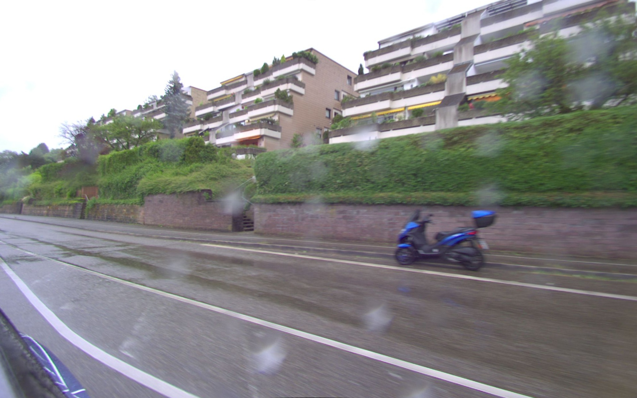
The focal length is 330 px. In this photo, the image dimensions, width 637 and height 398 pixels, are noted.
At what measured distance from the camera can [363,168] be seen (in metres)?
12.0

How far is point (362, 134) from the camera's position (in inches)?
994

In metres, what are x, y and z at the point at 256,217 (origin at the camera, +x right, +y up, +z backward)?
(-3.10, -1.02, -17.89)

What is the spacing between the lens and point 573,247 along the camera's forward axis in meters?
8.76

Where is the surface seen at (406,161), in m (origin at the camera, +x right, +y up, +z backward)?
(3.10, 1.19, -11.01)

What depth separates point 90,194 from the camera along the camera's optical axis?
34379 millimetres

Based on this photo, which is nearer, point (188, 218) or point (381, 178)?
point (381, 178)

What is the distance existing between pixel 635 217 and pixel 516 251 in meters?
2.70

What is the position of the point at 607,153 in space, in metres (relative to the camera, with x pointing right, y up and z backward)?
(7.30, 1.07, -8.21)

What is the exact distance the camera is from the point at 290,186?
13.9 meters

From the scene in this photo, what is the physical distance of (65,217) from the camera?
3328cm

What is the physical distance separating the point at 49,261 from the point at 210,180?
1086 centimetres

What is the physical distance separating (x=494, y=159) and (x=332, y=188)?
5578mm

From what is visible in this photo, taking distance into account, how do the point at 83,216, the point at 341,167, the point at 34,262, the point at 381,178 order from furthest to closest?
the point at 83,216 → the point at 341,167 → the point at 381,178 → the point at 34,262

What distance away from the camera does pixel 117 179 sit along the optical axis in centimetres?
2615

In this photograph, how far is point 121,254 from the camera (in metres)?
10.1

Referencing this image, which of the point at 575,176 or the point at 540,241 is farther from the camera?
the point at 540,241

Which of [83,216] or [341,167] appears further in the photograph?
[83,216]

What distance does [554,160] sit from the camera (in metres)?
8.76

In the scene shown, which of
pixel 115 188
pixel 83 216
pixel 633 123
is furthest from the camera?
pixel 83 216

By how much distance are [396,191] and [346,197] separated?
1851 mm

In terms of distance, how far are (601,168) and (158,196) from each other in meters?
20.8

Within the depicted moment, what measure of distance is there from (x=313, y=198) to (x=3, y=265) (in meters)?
9.17
